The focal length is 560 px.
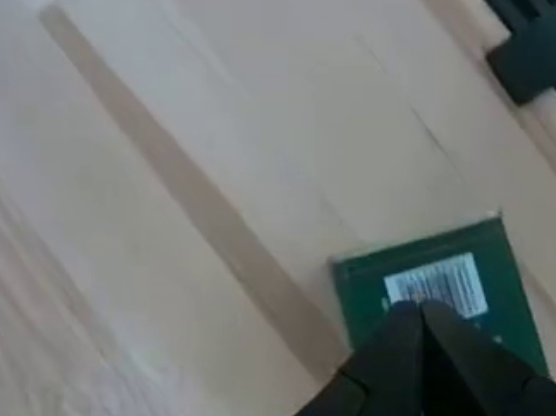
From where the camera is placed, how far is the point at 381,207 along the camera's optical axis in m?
0.201

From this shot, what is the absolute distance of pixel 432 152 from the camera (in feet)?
0.668

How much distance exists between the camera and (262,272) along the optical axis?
200 millimetres

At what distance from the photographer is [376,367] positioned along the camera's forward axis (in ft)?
0.242

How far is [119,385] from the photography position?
0.196 meters

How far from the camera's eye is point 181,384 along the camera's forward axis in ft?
0.640

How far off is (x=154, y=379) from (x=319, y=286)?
0.064 meters

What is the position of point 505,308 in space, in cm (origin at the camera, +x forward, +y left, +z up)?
(16.3, -7.0, -3.1)

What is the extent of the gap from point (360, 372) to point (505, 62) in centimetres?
16.9

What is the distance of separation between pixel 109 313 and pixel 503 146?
0.506ft

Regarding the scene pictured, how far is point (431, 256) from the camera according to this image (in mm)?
166

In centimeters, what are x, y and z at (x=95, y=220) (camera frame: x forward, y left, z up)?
(20.5, 6.2, -0.5)

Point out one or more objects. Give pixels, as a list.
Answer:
- small green box (439, 296)

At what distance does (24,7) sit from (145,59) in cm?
4.6

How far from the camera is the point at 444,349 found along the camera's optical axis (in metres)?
0.079
